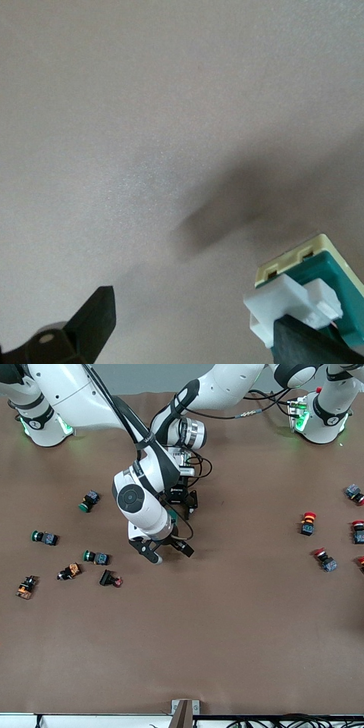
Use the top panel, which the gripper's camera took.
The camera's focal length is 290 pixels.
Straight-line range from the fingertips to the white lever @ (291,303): sixty-one millimetres.
